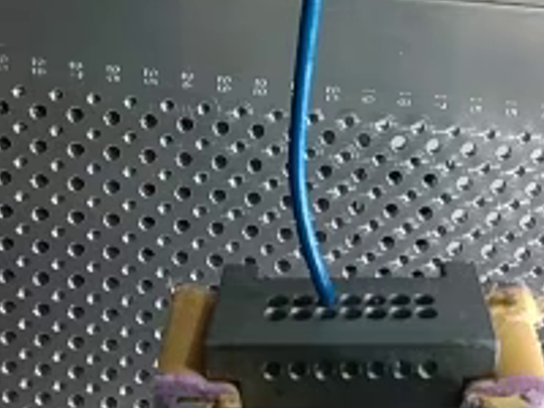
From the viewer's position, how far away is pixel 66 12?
1.485ft

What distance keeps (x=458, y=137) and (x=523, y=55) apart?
0.06 metres

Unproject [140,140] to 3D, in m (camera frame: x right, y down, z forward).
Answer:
(-0.074, -0.036, 0.471)

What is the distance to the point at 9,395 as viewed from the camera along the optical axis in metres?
0.52

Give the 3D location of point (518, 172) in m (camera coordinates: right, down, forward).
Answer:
(0.143, -0.018, 0.465)

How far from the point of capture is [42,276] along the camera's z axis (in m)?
0.50

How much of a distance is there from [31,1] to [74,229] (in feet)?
0.42

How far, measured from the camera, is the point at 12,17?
17.94 inches

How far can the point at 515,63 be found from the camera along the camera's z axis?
0.45m

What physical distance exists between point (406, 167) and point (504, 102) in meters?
0.07

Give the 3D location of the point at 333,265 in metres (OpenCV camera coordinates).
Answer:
(0.036, 0.036, 0.486)

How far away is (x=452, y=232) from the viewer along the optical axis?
1.562 feet

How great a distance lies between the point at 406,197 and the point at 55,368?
0.778 ft

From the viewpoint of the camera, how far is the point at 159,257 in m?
0.49

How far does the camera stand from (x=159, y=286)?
49.5 cm

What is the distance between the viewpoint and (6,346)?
0.51 meters

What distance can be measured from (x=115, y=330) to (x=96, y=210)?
2.95 inches

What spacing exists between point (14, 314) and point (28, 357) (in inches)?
1.15
